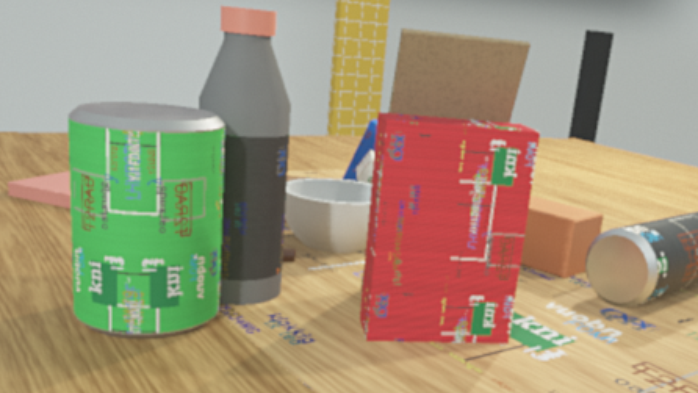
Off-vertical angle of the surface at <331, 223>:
12 deg
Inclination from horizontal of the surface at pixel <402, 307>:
90 deg
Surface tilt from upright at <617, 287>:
0 deg
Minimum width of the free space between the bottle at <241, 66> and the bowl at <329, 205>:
6 cm
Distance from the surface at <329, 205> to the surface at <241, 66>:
14 cm
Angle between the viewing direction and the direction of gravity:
78 deg
